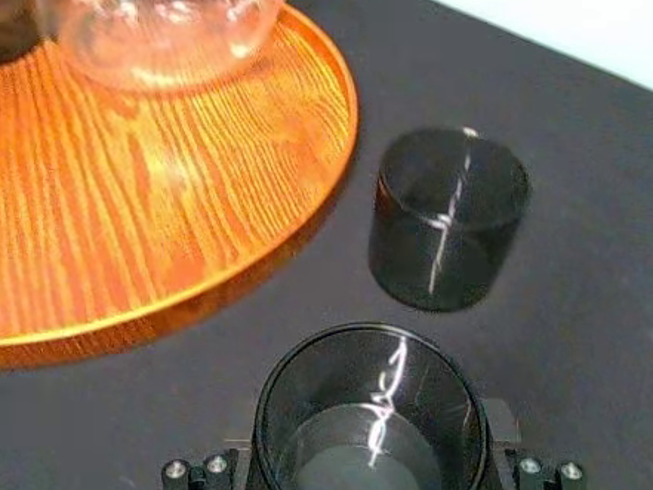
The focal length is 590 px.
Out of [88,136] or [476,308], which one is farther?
[88,136]

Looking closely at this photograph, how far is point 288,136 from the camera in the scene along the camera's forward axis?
343 mm

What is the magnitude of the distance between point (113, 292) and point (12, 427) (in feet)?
0.221

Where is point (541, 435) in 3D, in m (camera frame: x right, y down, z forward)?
(0.086, 0.077, 0.230)

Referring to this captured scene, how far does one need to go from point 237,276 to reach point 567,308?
15.4cm

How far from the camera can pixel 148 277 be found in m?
0.273

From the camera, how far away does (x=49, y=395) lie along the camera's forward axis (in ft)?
0.776

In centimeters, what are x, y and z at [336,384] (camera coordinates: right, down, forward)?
(0.4, 4.7, 19.5)

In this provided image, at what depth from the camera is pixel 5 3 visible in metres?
0.360

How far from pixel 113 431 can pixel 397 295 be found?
132 millimetres

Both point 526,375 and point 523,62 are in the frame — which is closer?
point 526,375

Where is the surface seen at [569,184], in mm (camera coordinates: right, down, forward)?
(139, -35, 328)

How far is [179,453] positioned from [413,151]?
16.3 centimetres

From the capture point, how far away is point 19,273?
0.273 metres

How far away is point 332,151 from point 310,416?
17.8 centimetres

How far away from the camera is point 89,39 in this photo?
337 millimetres

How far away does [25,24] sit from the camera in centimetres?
38.1

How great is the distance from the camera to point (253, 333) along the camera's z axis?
25.8 cm

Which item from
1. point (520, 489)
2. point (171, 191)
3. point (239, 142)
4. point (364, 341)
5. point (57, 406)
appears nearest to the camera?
point (520, 489)

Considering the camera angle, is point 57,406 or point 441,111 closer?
point 57,406

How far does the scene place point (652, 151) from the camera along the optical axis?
1.153 ft

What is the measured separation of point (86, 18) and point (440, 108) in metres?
0.216

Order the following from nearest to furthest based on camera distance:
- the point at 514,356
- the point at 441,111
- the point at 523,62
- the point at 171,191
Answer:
the point at 514,356 < the point at 171,191 < the point at 441,111 < the point at 523,62
